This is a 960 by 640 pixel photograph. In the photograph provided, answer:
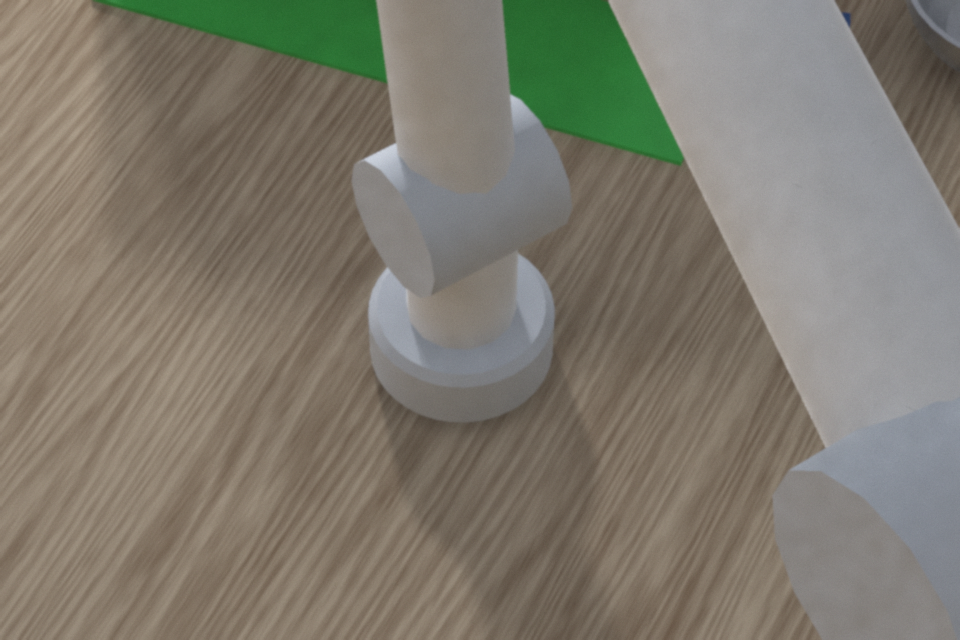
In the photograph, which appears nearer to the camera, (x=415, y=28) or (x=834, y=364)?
(x=834, y=364)

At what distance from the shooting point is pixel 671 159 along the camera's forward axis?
1113 millimetres

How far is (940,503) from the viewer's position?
18.17 inches

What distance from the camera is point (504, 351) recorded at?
1.006m

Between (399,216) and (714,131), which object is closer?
(714,131)

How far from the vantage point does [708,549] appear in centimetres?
98.8

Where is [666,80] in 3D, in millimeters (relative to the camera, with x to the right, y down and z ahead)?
(44, -56, 546)

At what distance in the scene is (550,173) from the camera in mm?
941

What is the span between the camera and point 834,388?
49.9 cm

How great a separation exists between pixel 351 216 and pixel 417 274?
0.155m

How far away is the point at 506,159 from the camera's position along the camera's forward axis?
3.045ft

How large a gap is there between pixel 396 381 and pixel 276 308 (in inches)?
3.15

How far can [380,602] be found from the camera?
0.972m

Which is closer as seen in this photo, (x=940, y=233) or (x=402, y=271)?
(x=940, y=233)

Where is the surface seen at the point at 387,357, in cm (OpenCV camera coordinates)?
(-4.0, 1.6, 100.8)

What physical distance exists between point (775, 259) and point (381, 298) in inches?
20.49

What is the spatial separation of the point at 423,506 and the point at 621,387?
107 mm

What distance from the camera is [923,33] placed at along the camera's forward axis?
1121mm

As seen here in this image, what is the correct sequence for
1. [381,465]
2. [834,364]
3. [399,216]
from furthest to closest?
[381,465]
[399,216]
[834,364]

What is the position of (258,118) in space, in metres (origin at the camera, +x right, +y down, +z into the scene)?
(-0.108, -0.098, 1.130)

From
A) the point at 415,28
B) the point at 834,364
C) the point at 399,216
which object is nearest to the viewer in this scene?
the point at 834,364

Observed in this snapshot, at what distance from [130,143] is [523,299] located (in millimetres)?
225

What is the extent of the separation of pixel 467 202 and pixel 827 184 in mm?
424
